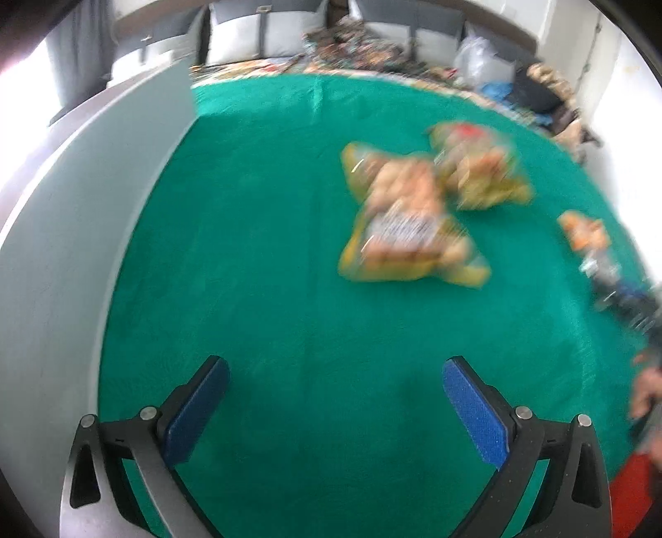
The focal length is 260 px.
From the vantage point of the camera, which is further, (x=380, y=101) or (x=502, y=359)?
(x=380, y=101)

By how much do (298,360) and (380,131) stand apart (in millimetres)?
262

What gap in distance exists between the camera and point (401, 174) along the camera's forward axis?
0.544ft

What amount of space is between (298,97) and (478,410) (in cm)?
40.8

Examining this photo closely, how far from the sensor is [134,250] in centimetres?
15.1

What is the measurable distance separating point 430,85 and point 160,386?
106.7 cm

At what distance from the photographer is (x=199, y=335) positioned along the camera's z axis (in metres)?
0.127

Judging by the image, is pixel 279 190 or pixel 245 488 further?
pixel 279 190

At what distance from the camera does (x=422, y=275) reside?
0.148 meters

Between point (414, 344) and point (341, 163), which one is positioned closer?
point (414, 344)

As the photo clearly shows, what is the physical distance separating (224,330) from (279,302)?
3.6cm

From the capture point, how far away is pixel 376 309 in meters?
0.144

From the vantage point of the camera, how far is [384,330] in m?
0.138

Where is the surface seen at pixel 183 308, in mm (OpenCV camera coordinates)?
(-90, 15, 133)

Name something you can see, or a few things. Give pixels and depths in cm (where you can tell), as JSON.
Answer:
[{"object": "walnut bag", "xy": [407, 214], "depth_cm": 15.0}, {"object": "grey board", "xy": [83, 207]}, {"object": "gold bag", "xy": [476, 170], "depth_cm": 16.8}]

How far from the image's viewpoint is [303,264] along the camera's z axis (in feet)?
0.509

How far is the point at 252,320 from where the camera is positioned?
135mm

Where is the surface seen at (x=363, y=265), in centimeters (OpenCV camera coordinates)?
(1.7, -1.1, 14.3)
